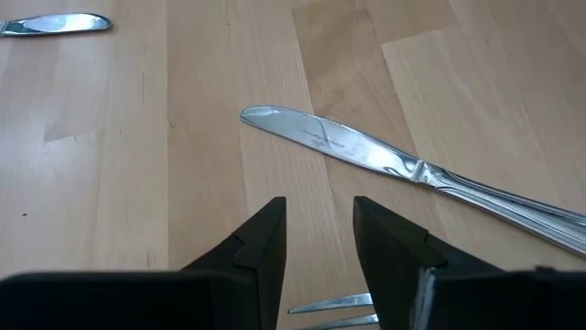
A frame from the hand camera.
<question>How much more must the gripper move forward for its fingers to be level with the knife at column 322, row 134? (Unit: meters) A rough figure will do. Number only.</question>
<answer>0.06</answer>
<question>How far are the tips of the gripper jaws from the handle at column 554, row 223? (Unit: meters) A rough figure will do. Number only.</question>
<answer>0.10</answer>
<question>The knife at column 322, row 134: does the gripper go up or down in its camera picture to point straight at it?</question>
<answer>up</answer>
